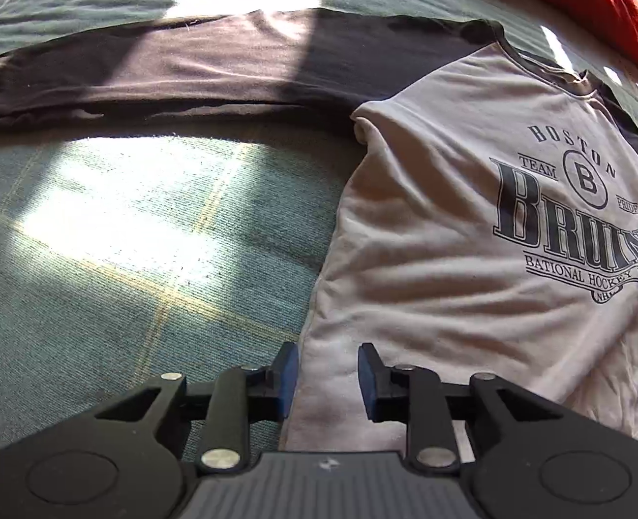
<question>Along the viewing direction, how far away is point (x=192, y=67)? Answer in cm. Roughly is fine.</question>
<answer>About 25 cm.</answer>
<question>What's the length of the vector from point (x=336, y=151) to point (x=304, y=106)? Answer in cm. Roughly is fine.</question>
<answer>About 4 cm.</answer>
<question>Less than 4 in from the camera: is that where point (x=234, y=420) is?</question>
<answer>Yes.</answer>
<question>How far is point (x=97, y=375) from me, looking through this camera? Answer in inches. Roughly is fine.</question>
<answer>About 7 in.</answer>
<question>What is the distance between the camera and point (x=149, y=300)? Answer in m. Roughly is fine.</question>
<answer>About 0.19 m.</answer>
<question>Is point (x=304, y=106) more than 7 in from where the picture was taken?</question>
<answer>Yes.</answer>
